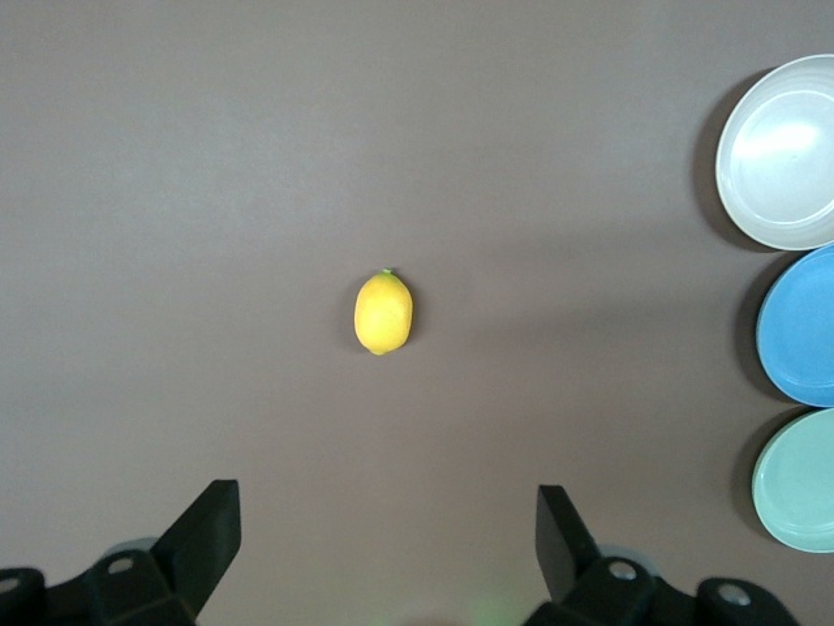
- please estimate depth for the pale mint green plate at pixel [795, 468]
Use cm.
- Depth: 62.5 cm.
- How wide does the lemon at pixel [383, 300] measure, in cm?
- Probably around 5.9 cm.
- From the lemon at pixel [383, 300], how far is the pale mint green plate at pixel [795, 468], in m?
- Just about 0.555 m.
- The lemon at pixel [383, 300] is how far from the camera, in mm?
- Close to 527 mm.
